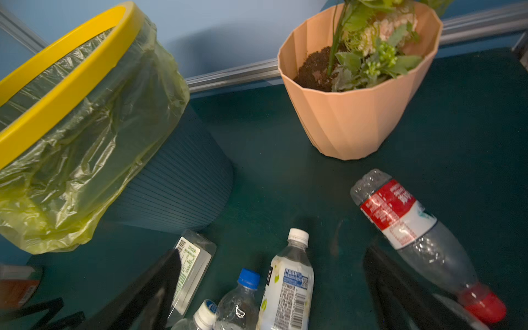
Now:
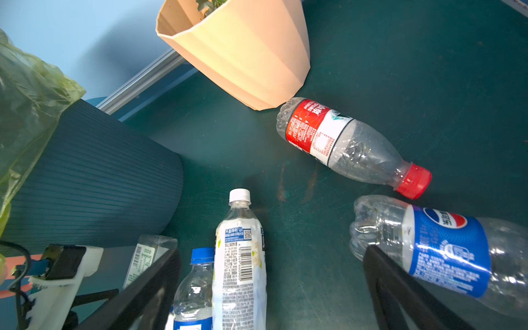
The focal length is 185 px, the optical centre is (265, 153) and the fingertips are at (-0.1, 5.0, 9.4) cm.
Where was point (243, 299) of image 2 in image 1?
out of view
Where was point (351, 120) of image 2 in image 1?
[436, 222]
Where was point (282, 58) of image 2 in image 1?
[379, 133]
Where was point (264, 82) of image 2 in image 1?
[351, 142]
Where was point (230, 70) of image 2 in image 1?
[333, 127]
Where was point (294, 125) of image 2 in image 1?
[375, 201]
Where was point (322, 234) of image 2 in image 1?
[371, 307]
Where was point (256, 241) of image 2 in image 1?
[310, 291]
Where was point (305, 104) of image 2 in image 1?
[391, 186]
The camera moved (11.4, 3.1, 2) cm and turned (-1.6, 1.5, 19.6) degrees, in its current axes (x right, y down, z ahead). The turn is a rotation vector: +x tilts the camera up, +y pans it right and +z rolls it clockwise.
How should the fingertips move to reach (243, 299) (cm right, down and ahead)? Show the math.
Match in image 1: out of view, so can't triangulate
Depth ≈ 19.2 cm
Right of the camera ≈ -2.3 cm
Down from the camera ≈ 14.2 cm
From the fingertips = (right, down, depth) − fingertips = (-2.3, 14.2, 19.2) − (-0.1, 5.0, 9.4) = (-2.2, 9.2, 9.8) cm
Would the fingertips close on that exact spot? no
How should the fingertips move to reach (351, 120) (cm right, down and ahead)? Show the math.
Match in image 1: (436, 222)
Lens distortion: small
Corrected for the turn = (436, 222) rotated by (1.6, -1.5, -19.6) degrees = (438, 156)
Parallax in x = 438 − 351 = 87 px
Pixels from centre = 438 − 265 = 173 px
Depth = (focal length × move right − pixels from centre × move ahead) ÷ parallax = (185 × 11.4 − 173 × 2) ÷ 87 = (2109 − 346) ÷ 87 = 1763 ÷ 87 = 20.3 cm
Right of the camera ≈ 9.3 cm
Down from the camera ≈ -3.4 cm
From the fingertips = (right, down, depth) − fingertips = (9.3, -3.4, 20.3) − (-0.1, 5.0, 9.4) = (9.4, -8.4, 10.9) cm
Would the fingertips close on that exact spot? no
